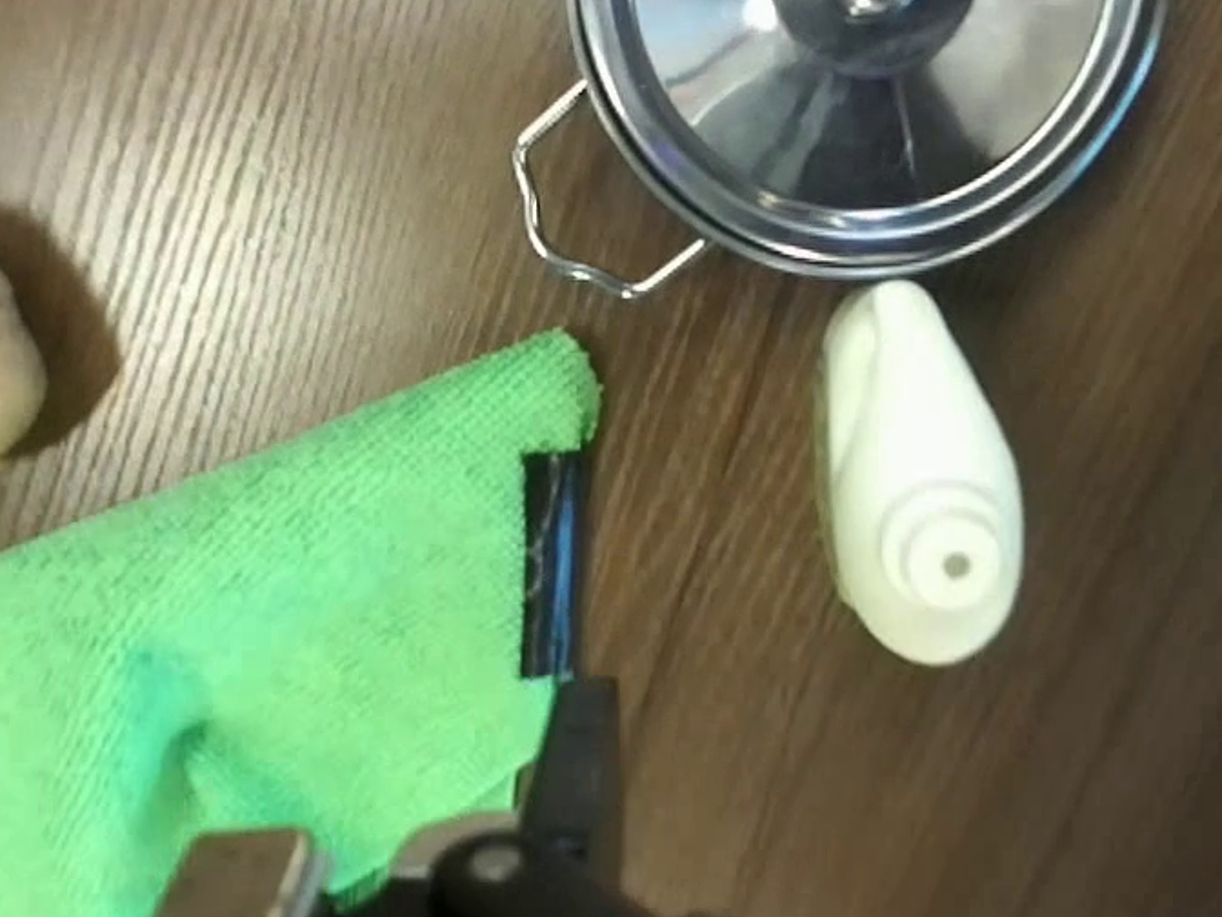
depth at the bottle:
221 mm
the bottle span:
69 mm
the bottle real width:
34 mm
